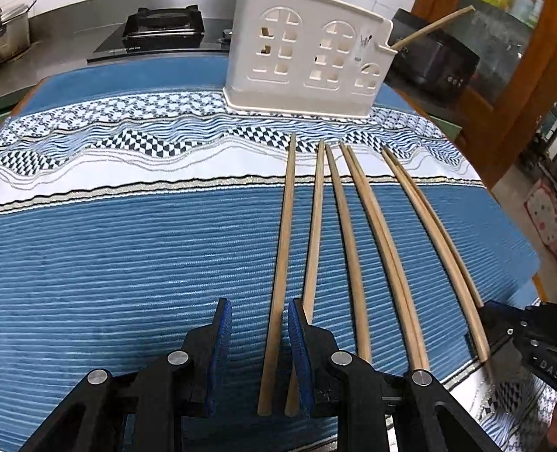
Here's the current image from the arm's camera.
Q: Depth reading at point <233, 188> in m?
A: Somewhere near 0.198 metres.
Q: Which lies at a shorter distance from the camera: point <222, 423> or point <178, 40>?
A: point <222, 423>
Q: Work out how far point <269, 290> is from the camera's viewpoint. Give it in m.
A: That's 0.157 metres.
